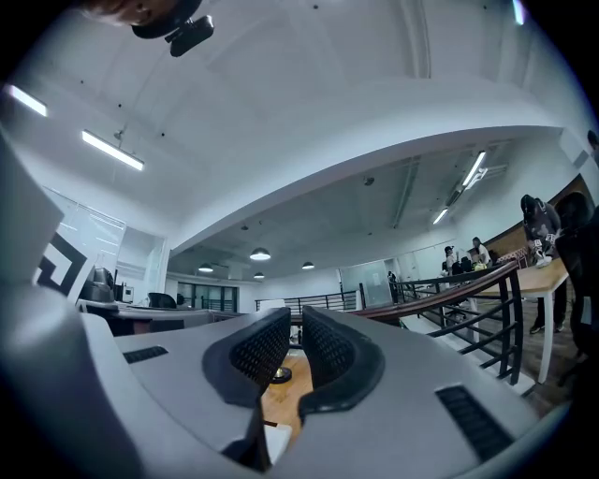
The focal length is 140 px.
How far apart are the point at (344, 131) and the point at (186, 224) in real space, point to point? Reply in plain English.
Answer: The direct distance between the point at (344, 131) and the point at (186, 224) works out to 337.3 cm.
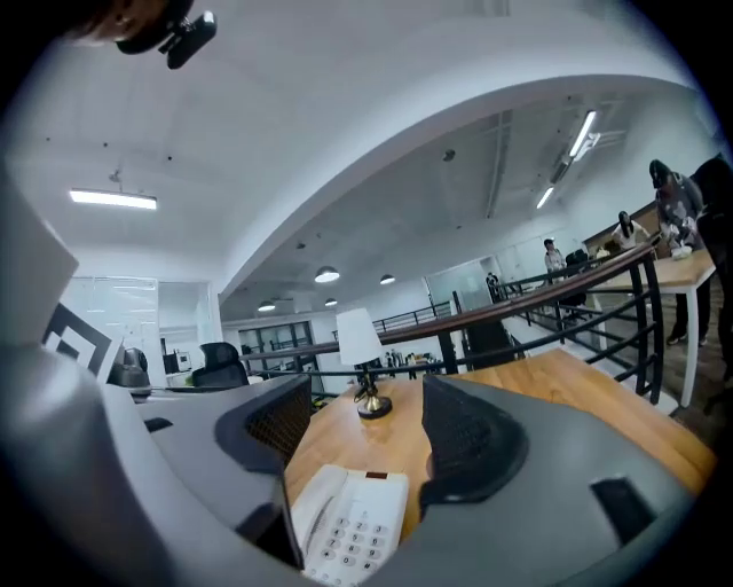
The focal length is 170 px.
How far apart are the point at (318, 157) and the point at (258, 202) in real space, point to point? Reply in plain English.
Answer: The direct distance between the point at (318, 157) and the point at (258, 202) works out to 124.9 cm.
